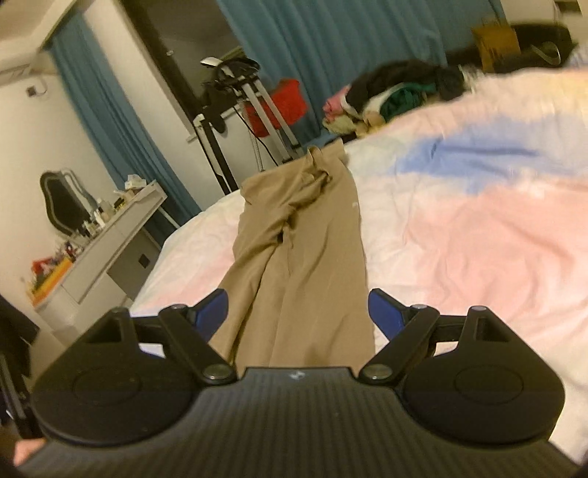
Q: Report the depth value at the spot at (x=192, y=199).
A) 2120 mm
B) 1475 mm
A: A)
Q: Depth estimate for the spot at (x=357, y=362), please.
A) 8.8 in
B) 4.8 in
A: A)
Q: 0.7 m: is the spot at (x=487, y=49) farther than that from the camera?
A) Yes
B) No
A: A)
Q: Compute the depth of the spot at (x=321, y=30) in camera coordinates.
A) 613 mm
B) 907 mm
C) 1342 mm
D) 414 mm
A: C)
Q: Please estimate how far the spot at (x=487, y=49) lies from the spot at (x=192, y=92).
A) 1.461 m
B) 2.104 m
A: B)
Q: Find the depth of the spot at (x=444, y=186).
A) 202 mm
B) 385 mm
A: B)
